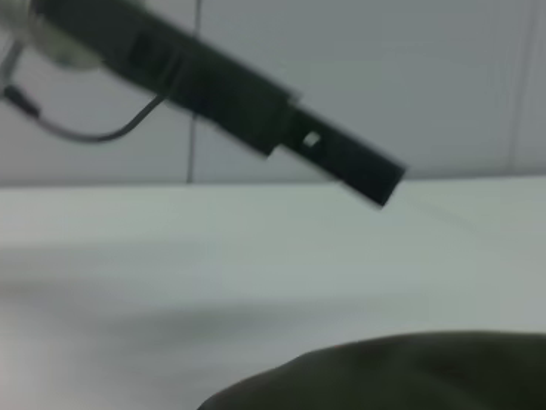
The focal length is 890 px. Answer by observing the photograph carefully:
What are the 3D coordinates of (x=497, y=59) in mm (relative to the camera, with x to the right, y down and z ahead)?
(252, -162, 995)

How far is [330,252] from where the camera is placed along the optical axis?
0.705 metres

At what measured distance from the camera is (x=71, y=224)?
72.8 cm

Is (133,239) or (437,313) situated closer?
(437,313)

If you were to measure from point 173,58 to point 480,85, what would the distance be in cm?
66.1

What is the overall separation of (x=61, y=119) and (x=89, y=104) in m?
0.029

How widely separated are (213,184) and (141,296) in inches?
12.87

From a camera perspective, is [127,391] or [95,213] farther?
[95,213]

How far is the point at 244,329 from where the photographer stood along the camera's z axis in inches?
21.36

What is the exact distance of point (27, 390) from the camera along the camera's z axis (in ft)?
1.473

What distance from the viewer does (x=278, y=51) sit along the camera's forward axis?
89.1cm

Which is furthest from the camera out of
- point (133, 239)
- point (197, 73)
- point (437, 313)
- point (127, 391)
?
point (133, 239)

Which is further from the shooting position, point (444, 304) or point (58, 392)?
point (444, 304)

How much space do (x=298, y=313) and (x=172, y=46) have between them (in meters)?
0.231

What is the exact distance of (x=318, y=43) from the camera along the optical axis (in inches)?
35.63

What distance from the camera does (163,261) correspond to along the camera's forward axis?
65.5 cm

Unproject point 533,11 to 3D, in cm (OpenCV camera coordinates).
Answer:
(29.1, -21.7, 99.5)

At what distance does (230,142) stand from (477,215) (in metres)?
0.253

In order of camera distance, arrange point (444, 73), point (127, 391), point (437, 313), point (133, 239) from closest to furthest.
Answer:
point (127, 391)
point (437, 313)
point (133, 239)
point (444, 73)

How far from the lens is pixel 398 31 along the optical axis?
937 mm

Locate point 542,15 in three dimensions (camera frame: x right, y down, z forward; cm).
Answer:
(30.3, -21.3, 100.1)

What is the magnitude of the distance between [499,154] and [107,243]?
53.0 cm

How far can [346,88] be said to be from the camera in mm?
932
